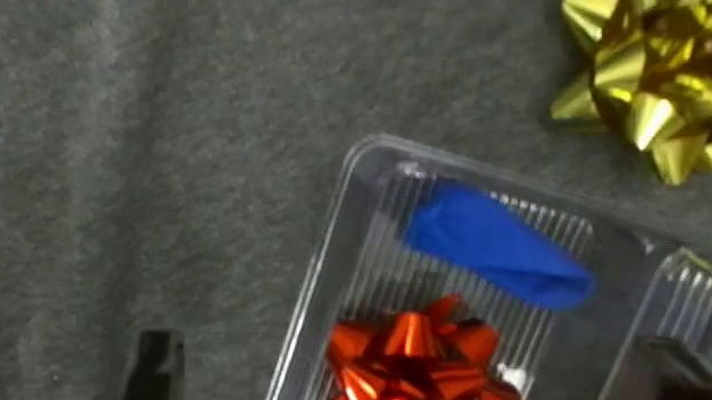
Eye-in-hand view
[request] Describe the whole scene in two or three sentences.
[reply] A clear plastic tray with ridged compartments sits on a dark grey fabric surface. Inside it are a blue object that looks like a deflated balloon and a shiny red gift bow. A shiny gold bow lies outside the tray near the top right corner.
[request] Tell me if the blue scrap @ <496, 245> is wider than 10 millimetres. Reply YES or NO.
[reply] YES
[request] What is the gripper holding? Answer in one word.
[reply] Nothing
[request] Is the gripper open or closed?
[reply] The gripper is open, with its two dark fingertips far apart at the bottom edge.
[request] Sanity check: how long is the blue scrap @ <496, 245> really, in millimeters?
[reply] 59
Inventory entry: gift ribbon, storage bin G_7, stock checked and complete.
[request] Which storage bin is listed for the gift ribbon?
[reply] The gift ribbon is listed in storage bin G_7.
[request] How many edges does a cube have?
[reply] A cube has twelve edges.
